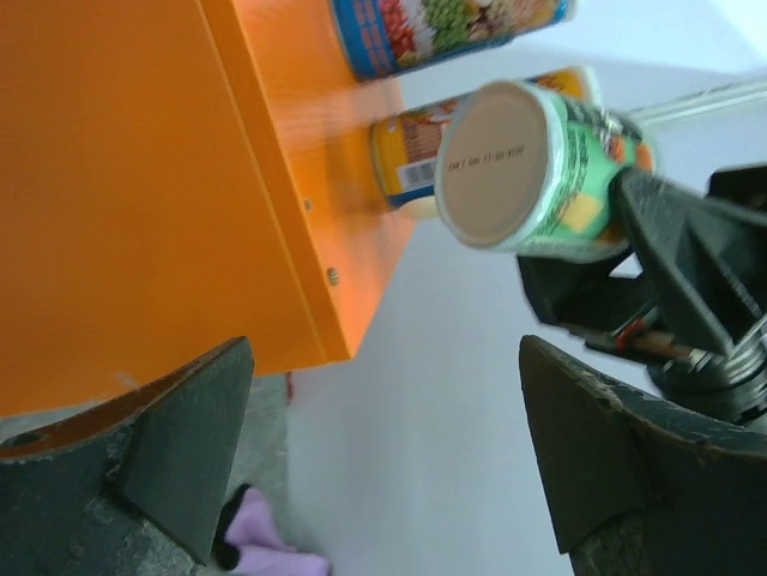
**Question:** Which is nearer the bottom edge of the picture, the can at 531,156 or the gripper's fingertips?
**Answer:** the gripper's fingertips

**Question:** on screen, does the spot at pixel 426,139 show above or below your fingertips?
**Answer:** above

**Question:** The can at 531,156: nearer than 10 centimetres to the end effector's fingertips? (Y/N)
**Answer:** Y

